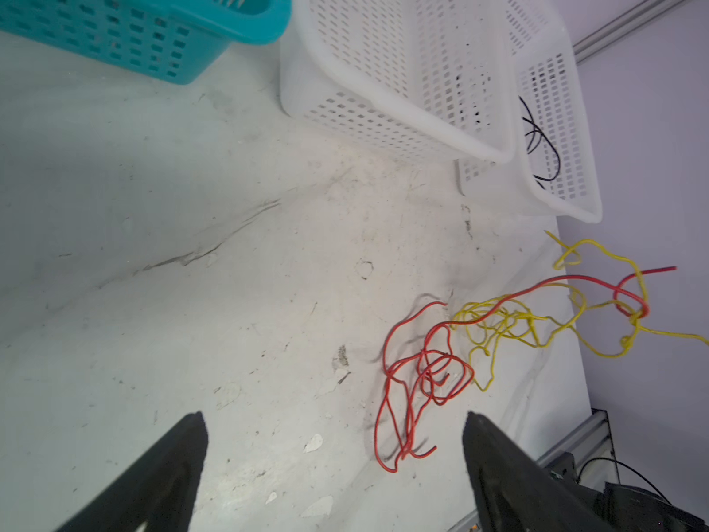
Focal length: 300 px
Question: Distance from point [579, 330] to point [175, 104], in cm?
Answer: 83.4 cm.

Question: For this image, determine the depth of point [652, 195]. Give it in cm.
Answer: 61.2 cm.

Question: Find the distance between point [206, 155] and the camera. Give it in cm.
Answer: 22.8 cm.

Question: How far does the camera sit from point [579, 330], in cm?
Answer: 70.0 cm.

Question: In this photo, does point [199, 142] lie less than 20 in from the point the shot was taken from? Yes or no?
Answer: Yes.

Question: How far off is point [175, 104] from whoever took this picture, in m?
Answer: 0.219 m.

